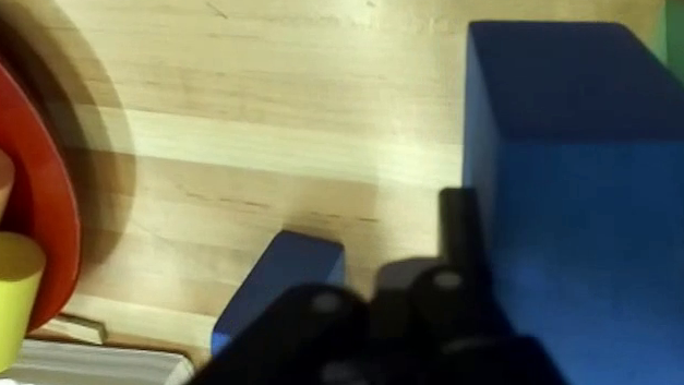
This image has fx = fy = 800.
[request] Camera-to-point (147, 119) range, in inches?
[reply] Close to 15.7 inches.
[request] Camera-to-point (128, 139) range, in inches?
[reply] Close to 16.1 inches.
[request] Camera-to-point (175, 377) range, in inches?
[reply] Close to 18.7 inches.
